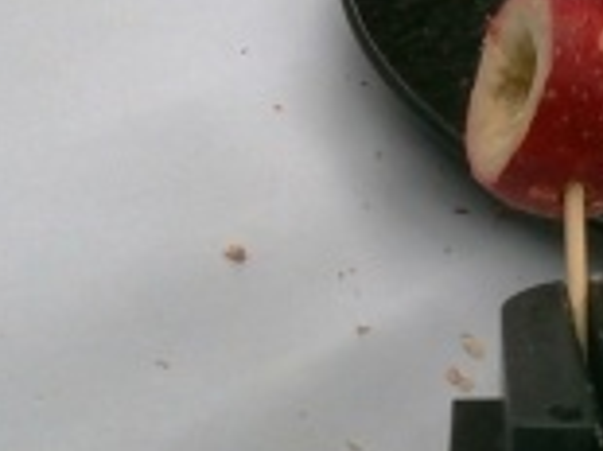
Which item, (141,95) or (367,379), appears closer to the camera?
(367,379)

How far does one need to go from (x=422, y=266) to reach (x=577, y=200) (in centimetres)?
9.2

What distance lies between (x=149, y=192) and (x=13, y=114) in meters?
0.041

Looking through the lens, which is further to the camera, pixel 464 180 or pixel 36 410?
pixel 464 180

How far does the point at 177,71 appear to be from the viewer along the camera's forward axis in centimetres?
22.6

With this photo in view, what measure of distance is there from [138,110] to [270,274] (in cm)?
6.0

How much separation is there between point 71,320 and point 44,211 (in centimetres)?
3.0

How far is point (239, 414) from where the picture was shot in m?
0.158

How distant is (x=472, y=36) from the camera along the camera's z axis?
212 mm

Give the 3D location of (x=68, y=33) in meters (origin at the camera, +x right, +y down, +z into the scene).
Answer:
(-0.056, -0.048, 0.237)

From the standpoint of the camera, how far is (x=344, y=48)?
23.2cm

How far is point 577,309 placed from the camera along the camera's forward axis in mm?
90

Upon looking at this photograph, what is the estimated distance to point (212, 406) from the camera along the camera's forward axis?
15.9 cm

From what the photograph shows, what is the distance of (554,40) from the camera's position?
8.4 centimetres

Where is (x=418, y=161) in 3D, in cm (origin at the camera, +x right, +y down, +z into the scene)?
(2.8, -1.5, 20.2)

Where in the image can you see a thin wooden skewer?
[573, 239]

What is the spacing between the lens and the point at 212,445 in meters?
0.154

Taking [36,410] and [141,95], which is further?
[141,95]
